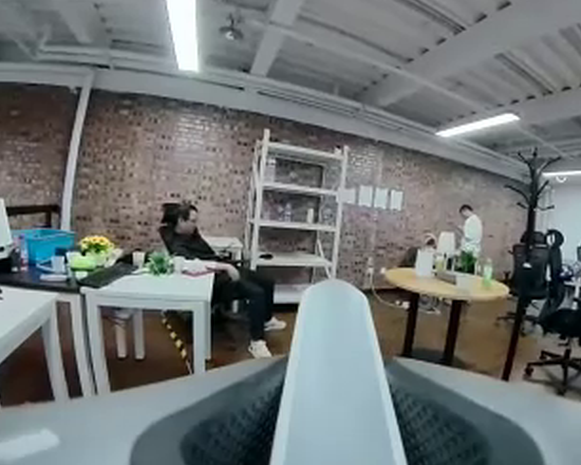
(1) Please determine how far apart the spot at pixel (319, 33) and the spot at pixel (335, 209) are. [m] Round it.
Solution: 2.2
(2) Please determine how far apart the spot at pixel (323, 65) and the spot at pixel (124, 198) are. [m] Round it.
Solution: 2.9
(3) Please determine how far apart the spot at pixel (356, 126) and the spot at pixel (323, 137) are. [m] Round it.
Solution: 0.5
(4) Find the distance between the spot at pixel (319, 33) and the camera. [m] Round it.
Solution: 2.5
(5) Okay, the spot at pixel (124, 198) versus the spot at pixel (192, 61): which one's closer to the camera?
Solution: spot at pixel (192, 61)
